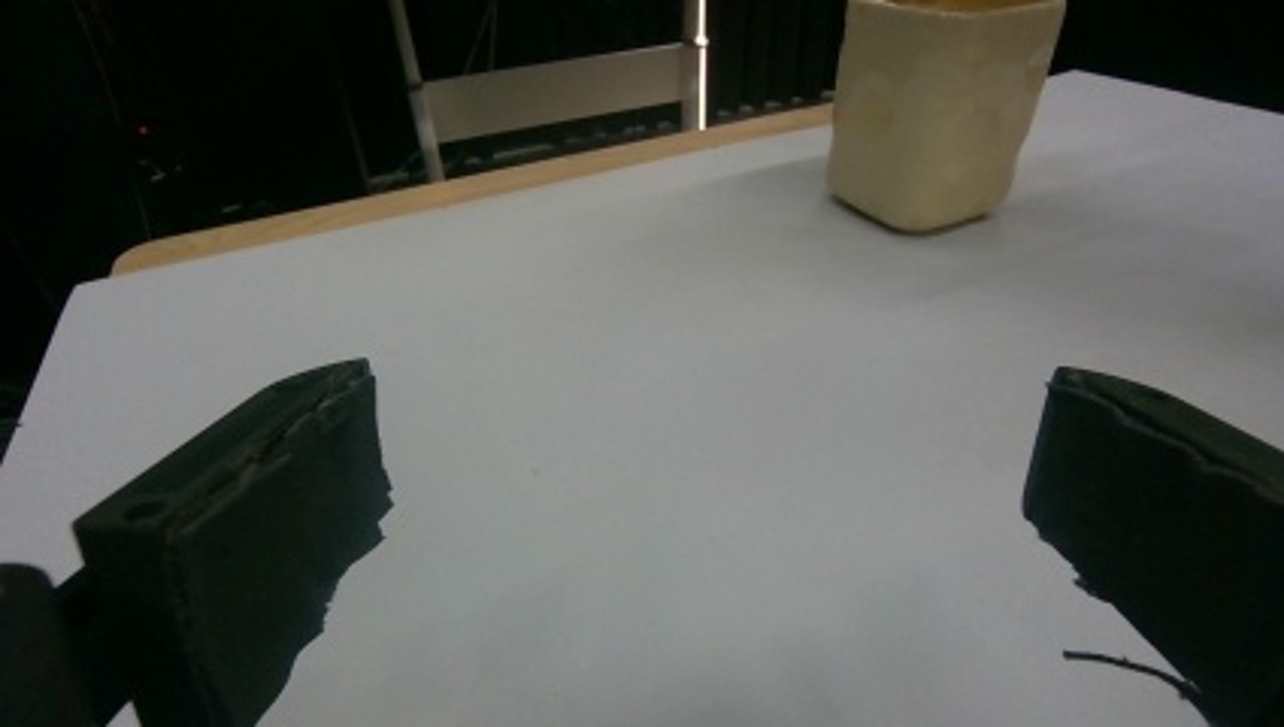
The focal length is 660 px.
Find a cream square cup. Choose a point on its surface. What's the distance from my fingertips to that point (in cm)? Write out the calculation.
Where the fingertips would meet: pixel (702, 402), depth: about 11.2 cm
Cream square cup: pixel (946, 59), depth: about 30.0 cm
Forward = object depth - fingertip depth = 30.0 - 11.2 = 18.8 cm
Right of the fingertips: about 13.1 cm
Down from the fingertips: about -14.7 cm
Distance = sqrt(forward^2 + right^2 + down^2) = sqrt(18.8^2 + 13.1^2 + (-14.7)^2) = 27.2 cm
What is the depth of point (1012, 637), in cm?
17.2
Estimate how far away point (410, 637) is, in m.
0.178
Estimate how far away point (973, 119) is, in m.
0.316
